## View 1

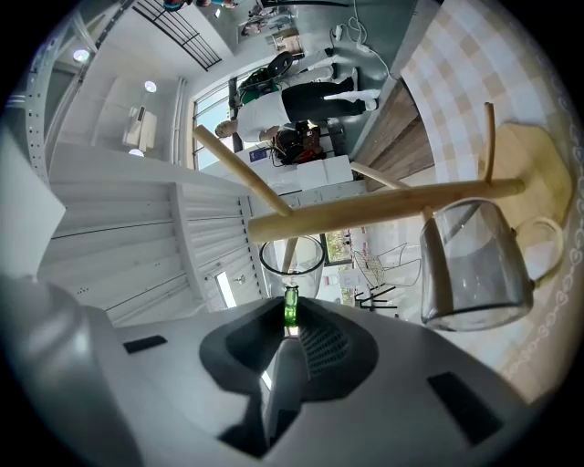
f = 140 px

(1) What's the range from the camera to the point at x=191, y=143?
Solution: 3.95m.
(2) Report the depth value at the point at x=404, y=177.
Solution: 1.15m.
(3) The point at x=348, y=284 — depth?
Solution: 2.72m.
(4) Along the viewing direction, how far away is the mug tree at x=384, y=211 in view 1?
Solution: 0.08m.
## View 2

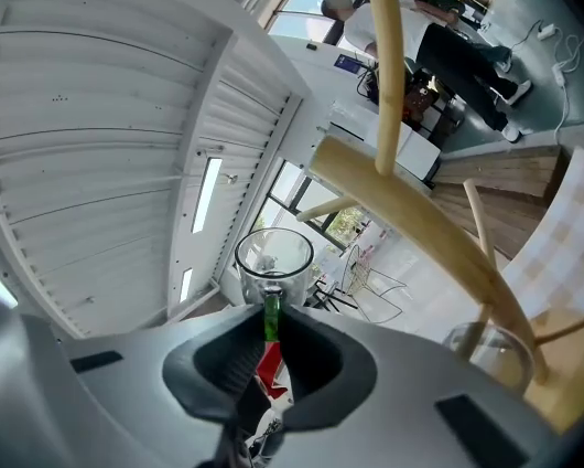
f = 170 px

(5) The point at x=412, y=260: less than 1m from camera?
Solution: No.
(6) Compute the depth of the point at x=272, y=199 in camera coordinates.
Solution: 3.81m.
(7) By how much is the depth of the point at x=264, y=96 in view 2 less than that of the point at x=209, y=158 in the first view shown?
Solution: 1.69m.
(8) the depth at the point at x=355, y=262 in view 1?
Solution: 2.99m.
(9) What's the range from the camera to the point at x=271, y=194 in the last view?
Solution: 3.81m.
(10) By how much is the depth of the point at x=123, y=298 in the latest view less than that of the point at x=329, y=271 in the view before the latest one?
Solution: 1.45m.
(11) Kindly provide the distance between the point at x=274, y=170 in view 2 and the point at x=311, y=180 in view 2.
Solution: 0.81m.
